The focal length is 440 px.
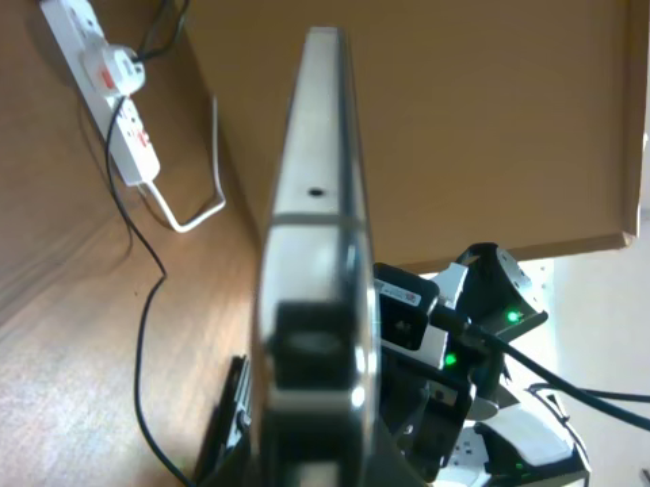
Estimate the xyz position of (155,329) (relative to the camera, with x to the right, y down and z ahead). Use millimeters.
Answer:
(-203, 103, 525)

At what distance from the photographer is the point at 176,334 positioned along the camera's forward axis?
22.50 inches

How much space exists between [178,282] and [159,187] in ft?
0.436

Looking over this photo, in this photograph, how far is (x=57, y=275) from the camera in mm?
393

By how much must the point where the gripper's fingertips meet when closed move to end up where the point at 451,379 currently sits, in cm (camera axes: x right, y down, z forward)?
(7.8, 5.0, 17.5)

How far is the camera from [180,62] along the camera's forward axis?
772 mm

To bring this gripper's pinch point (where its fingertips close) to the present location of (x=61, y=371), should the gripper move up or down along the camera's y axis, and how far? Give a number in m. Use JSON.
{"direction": "down", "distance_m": 0.076}

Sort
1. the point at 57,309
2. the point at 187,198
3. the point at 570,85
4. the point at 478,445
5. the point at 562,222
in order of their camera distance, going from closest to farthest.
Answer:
the point at 57,309, the point at 478,445, the point at 187,198, the point at 570,85, the point at 562,222

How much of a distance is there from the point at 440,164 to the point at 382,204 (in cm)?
14.7

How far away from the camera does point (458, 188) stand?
2.952 ft

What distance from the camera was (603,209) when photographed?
882 mm

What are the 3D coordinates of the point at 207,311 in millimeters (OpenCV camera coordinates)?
(-179, 105, 674)

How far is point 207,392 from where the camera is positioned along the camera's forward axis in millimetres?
622

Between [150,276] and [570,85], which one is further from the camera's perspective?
[570,85]

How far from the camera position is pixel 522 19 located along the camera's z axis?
0.738 m

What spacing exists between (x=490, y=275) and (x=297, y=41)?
0.655 meters

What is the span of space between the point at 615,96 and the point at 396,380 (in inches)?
30.69

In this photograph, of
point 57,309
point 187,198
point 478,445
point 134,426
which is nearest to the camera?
point 57,309

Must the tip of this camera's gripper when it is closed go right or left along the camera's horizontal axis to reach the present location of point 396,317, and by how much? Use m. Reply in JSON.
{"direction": "right", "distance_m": 0.041}

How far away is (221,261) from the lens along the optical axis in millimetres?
767

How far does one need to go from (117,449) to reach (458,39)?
2.573 feet

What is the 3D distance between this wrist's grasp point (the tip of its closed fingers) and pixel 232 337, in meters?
0.682

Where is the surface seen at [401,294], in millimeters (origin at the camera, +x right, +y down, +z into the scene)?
(42, 28, 241)

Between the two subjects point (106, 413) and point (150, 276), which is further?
point (150, 276)

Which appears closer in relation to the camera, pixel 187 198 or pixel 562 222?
pixel 187 198

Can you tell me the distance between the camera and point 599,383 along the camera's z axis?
3.033 m

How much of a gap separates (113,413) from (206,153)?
495 millimetres
